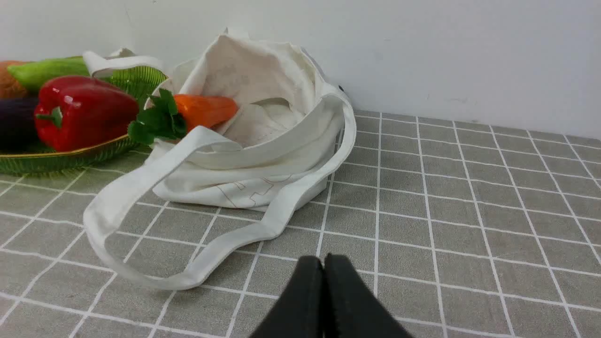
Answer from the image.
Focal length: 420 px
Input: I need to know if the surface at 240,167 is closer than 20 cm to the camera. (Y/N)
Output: N
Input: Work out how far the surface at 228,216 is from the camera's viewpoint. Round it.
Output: about 37 cm
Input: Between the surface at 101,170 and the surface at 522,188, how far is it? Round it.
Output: about 42 cm
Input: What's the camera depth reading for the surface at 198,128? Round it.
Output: about 31 cm
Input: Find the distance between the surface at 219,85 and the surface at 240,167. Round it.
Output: about 14 cm
